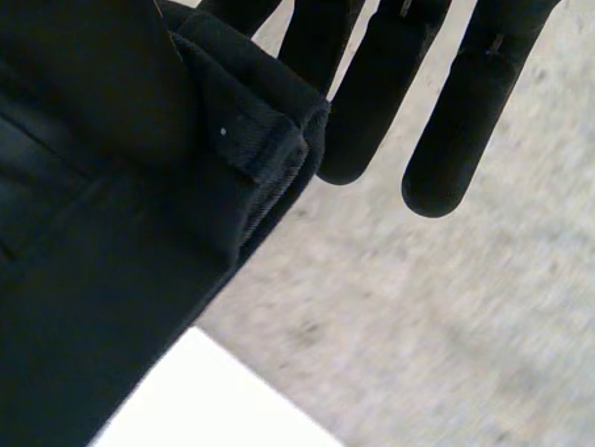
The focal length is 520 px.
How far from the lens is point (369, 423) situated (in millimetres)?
523

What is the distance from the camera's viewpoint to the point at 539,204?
482 millimetres

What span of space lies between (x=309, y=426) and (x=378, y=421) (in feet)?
0.225

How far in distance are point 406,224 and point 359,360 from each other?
0.471ft

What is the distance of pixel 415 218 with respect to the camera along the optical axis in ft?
1.663

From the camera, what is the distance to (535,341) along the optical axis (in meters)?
0.487

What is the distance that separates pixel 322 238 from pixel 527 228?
0.627 ft

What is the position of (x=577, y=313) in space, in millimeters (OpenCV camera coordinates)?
(251, 80, 478)

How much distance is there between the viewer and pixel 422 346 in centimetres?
50.9

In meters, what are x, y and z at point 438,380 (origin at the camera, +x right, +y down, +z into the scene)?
(0.133, 0.149, 0.507)

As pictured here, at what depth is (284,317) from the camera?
0.540m

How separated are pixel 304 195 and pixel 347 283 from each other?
99 mm

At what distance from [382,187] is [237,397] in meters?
0.242

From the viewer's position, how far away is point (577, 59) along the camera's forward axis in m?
0.469

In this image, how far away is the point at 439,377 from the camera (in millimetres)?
507

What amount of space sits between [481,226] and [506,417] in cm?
17.7

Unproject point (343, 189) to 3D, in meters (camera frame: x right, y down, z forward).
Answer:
(0.045, -0.034, 0.521)

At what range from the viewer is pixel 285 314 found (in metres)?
0.540
